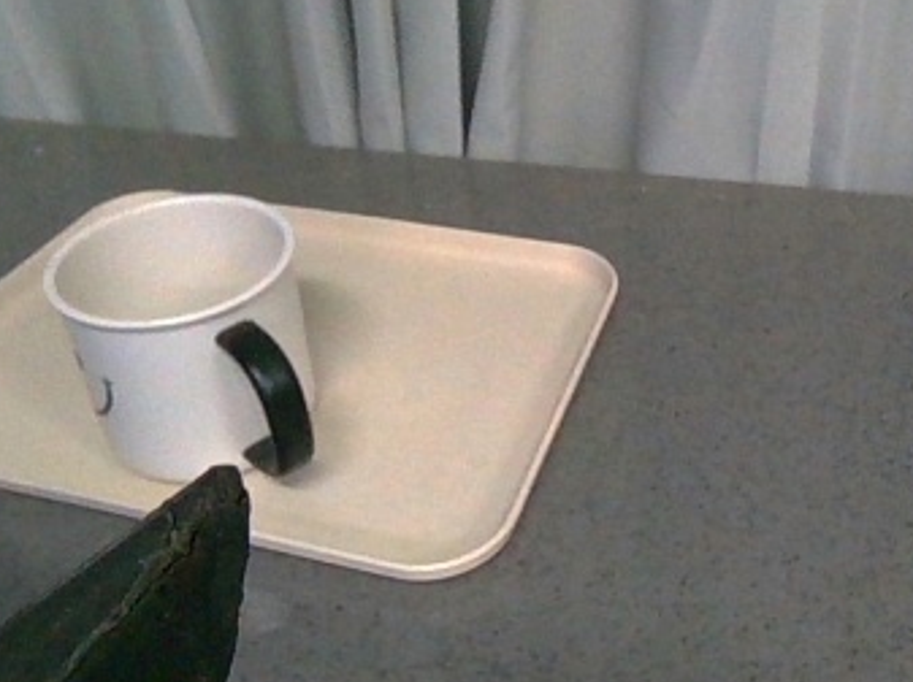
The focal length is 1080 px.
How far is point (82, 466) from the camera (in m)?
0.453
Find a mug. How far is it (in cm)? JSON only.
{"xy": [177, 290], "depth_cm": 46.6}
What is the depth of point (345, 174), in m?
0.685
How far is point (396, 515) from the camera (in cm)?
42.6
